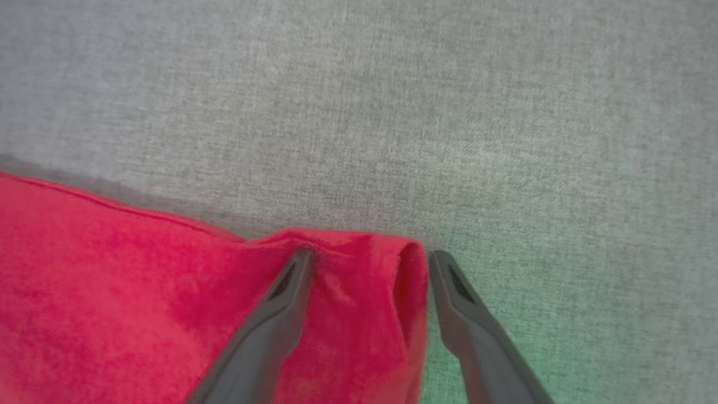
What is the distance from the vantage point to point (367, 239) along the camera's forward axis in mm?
94

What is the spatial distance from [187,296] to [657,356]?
15.5cm

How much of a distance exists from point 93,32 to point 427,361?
6.51 inches

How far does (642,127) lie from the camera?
108mm

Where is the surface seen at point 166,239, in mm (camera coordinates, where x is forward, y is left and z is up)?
(97, 59, -11)

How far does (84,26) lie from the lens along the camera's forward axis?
0.372ft

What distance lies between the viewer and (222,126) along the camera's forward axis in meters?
0.107

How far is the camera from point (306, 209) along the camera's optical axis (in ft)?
0.338

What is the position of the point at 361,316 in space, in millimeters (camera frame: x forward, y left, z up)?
(93, -1, -34)

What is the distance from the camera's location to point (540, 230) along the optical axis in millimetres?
103

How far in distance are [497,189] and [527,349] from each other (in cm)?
5.3

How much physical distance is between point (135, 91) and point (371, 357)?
119 mm

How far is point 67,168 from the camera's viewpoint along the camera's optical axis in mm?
106

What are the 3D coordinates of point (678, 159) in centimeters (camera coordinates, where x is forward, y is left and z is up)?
(10.6, -11.6, 1.6)

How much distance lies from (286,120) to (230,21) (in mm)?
43

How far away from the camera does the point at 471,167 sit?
105mm

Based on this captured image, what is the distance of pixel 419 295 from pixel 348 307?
22mm

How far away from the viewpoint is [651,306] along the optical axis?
0.100m
